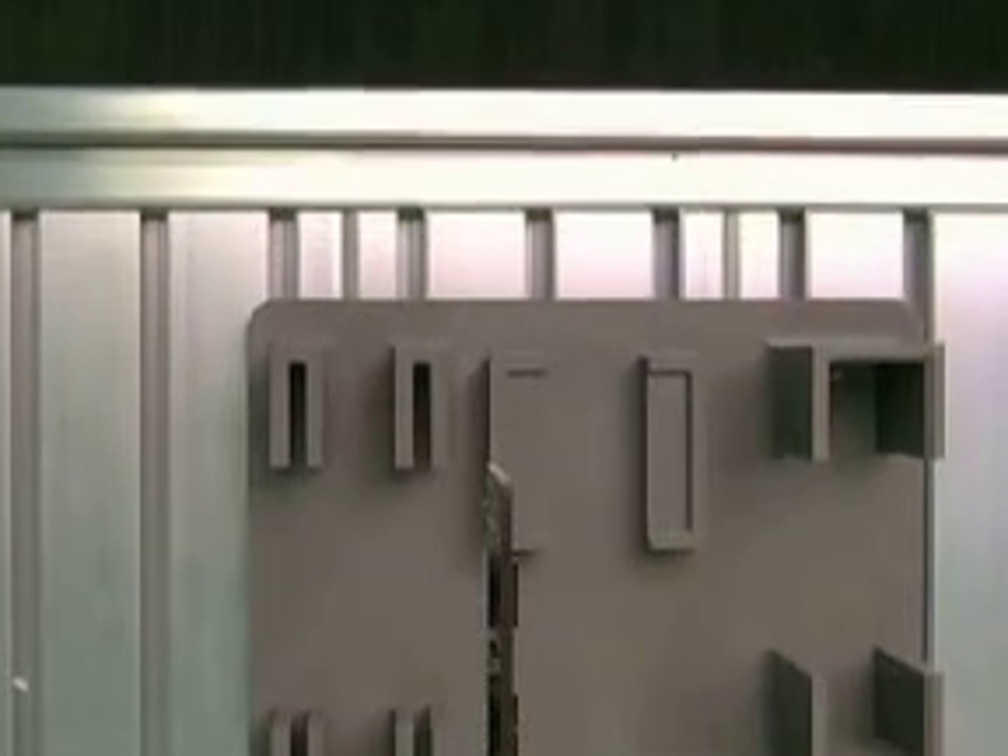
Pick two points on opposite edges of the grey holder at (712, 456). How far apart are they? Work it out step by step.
Physical span: about 19.8 cm
Opposite edges: (253, 672), (929, 672)
Span in the image = 929 - 253 = 676 px
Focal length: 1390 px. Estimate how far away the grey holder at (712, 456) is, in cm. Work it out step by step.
Depth = focal length * physical span / span in the image = 1390 * 19.8 / 676 = 40.7 cm
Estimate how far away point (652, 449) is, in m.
0.415
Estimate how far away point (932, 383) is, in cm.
39.1
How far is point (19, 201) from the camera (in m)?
0.424
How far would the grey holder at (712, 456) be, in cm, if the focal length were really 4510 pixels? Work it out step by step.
Depth = focal length * physical span / span in the image = 4510 * 19.8 / 676 = 132.1 cm
